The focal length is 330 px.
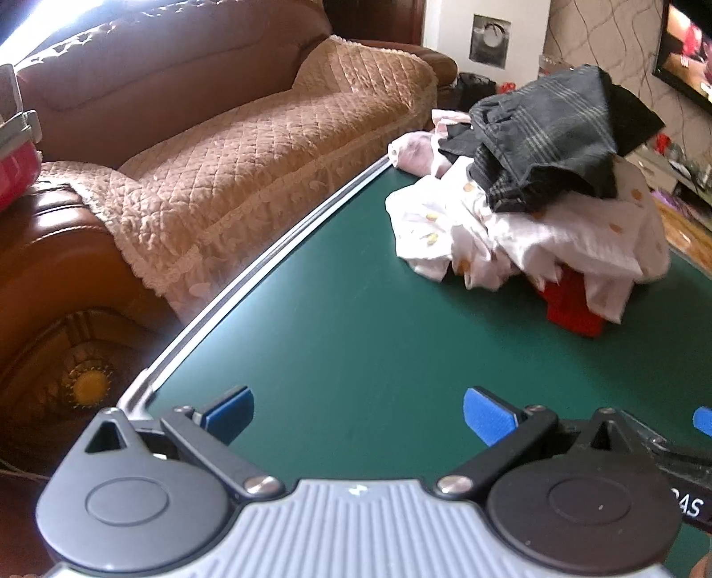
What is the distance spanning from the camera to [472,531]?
0.045 m

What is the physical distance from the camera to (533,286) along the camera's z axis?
0.291 m

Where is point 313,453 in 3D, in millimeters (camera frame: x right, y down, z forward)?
(-32, 95, 197)

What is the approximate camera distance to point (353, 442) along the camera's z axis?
0.667 feet

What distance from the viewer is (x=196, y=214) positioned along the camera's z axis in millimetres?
560

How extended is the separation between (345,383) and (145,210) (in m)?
0.528

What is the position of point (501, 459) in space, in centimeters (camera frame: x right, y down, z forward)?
(3.2, 3.6, 6.6)

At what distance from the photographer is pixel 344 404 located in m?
0.220

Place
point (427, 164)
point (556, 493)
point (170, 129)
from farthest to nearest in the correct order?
1. point (170, 129)
2. point (427, 164)
3. point (556, 493)

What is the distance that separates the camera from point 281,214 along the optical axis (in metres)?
0.721

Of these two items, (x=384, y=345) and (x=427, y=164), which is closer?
(x=384, y=345)

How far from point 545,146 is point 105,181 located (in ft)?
2.626

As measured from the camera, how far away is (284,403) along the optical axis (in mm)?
218

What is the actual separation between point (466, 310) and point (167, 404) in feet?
0.826

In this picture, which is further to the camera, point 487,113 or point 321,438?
point 487,113

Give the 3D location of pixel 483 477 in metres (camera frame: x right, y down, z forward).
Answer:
(0.026, 0.037, 0.061)

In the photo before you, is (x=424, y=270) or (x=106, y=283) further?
(x=106, y=283)

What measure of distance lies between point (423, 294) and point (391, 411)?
0.361 ft

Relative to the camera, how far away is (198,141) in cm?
75.5

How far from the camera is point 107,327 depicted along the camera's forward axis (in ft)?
1.579

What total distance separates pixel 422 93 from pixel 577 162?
1.110 meters

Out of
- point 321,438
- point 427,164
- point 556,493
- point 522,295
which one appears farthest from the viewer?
point 427,164

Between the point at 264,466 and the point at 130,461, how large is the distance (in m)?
0.150
